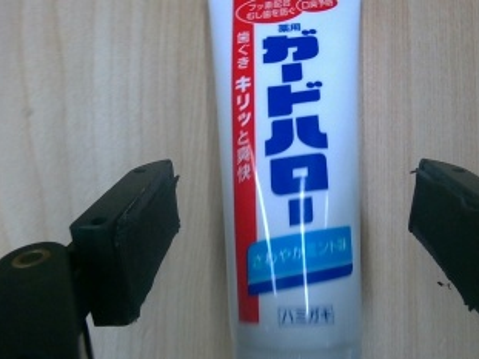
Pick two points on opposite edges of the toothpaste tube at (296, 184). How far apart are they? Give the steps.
Physical size ≈ 4.6 cm
Edge pixels: (224, 184), (358, 184)
Size in pixels = 358 - 224 = 134 px
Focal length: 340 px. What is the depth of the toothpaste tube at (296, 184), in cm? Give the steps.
Distance = focal length × physical size / size in pixels = 340 × 4.6 / 134 = 11.7 cm
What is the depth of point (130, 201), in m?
0.08
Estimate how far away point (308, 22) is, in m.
0.12
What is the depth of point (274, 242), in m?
0.11
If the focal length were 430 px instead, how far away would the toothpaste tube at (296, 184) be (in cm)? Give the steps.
Distance = focal length × physical size / size in pixels = 430 × 4.6 / 134 = 14.8 cm
